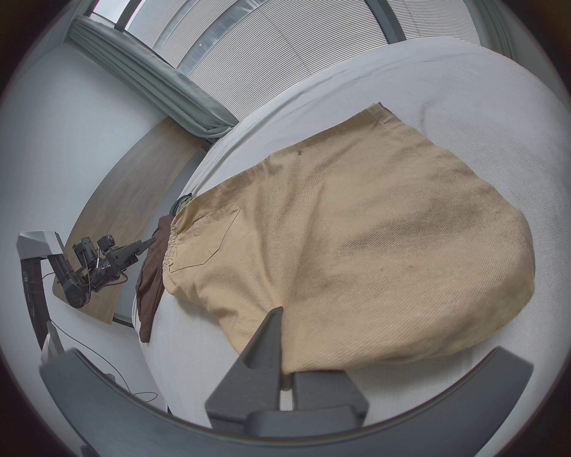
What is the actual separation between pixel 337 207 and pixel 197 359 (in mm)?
256

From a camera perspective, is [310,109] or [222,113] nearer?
[310,109]

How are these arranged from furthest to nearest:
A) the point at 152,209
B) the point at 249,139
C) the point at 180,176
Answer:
1. the point at 180,176
2. the point at 152,209
3. the point at 249,139

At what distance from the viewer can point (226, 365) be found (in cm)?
12.9

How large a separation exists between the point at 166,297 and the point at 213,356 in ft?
0.863

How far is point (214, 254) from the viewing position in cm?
17.3

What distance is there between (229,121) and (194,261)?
4.214ft

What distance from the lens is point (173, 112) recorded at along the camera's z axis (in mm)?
838

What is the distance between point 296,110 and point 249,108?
0.926 meters

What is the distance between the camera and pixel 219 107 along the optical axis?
94.3 cm

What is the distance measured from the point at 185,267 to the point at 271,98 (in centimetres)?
123.7

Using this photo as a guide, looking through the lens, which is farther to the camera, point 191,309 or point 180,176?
point 180,176

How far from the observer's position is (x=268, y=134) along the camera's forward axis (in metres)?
0.383

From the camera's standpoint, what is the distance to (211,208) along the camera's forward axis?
0.242m

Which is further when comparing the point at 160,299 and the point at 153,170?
the point at 153,170

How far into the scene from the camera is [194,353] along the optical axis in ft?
0.536

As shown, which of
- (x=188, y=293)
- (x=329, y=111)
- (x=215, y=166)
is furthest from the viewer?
(x=215, y=166)

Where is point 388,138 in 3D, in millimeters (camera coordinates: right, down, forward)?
(100, -88, 118)

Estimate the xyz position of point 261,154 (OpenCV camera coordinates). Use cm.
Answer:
(-5.4, -17.3, 33.4)

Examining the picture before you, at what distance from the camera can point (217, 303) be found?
0.408 ft

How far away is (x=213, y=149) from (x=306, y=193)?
1137 mm

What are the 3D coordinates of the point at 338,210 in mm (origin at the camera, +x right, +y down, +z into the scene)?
(37, -13, 102)

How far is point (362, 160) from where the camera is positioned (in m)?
0.121
